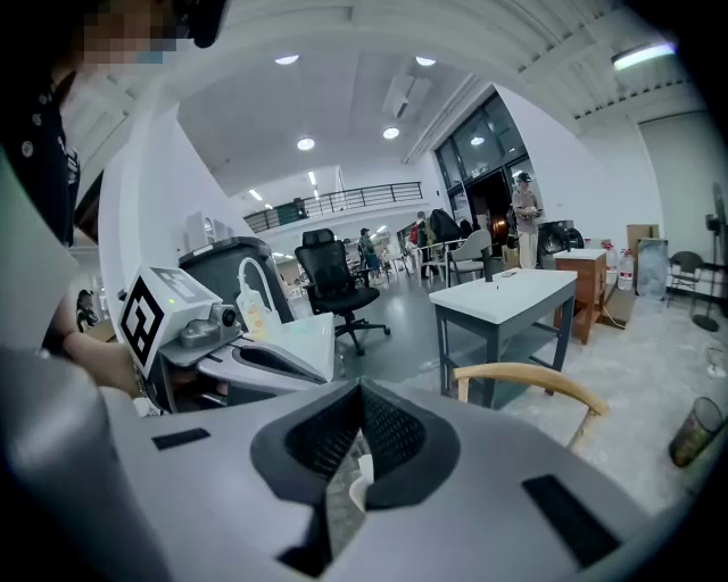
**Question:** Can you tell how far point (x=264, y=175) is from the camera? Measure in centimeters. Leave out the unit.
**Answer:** 449.6

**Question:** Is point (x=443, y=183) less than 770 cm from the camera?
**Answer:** yes

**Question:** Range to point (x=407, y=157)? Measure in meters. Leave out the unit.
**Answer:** 5.594

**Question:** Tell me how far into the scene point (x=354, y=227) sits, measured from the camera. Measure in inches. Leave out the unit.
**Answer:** 239.0

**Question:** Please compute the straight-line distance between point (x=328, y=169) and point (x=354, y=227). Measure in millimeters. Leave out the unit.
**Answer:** 2411

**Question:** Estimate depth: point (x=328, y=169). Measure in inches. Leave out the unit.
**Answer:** 213.2

